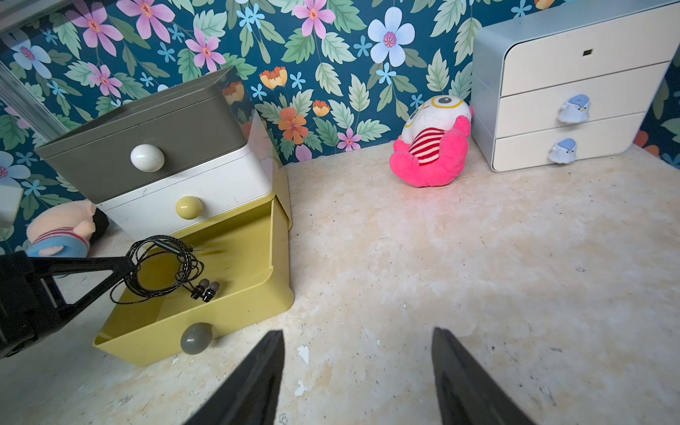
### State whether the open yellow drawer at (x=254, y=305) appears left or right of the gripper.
left

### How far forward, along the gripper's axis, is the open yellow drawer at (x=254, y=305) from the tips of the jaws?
13.1 centimetres

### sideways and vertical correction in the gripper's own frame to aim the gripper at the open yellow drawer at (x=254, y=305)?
11.1 centimetres left, 12.6 centimetres down

